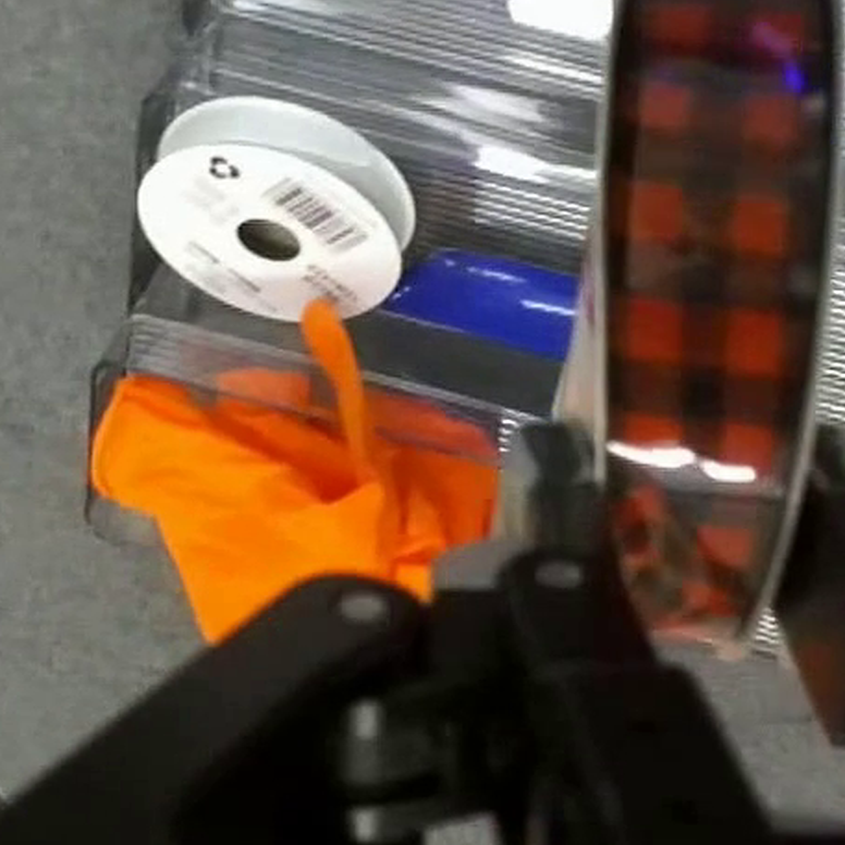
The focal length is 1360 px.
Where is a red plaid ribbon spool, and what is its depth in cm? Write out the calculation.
Position in the image: (720, 146)
Opposite edges: (596, 277), (823, 293)
Apparent size = sqrt((823 - 596)**2 + (293 - 277)**2) = 228 px
True size ~ 2.5 cm
Distance = focal length * true size / apparent size = 1360 * 2.5 / 228 = 14.9 cm
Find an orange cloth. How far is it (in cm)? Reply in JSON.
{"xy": [285, 498], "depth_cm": 38.0}
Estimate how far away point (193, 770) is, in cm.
9.8
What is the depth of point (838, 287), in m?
0.44
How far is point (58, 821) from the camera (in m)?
0.09
